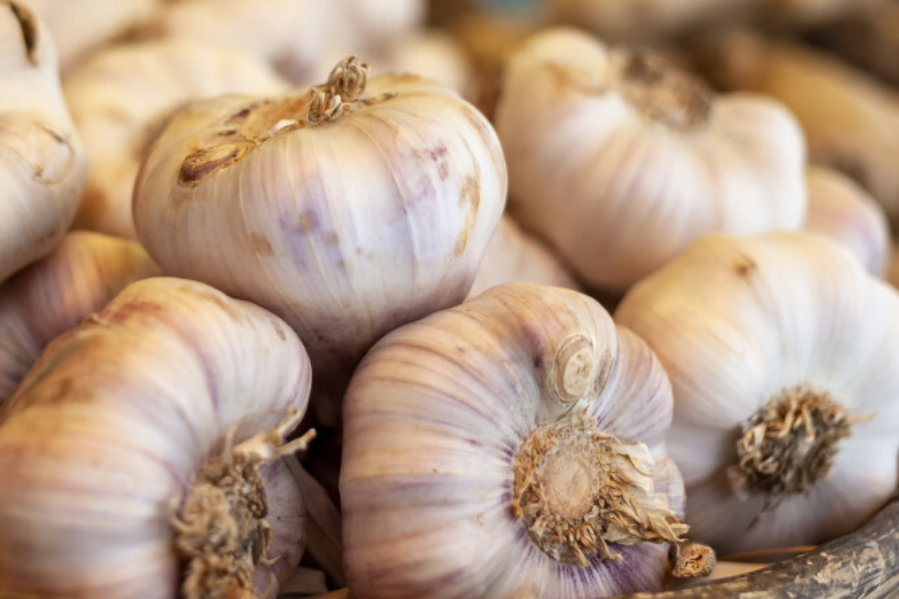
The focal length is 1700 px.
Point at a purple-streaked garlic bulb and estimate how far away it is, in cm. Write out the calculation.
Pixel: (326, 207)
Edges: (134, 207), (501, 207)
Span in the image = 501 - 134 = 367 px
True span: about 6.1 cm
Depth = focal length * true span / span in the image = 1700 * 6.1 / 367 = 28.3 cm
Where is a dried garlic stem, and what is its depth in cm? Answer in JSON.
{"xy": [228, 524], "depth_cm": 25.3}
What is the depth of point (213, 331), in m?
0.261
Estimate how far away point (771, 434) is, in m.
0.304
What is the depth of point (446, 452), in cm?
26.3
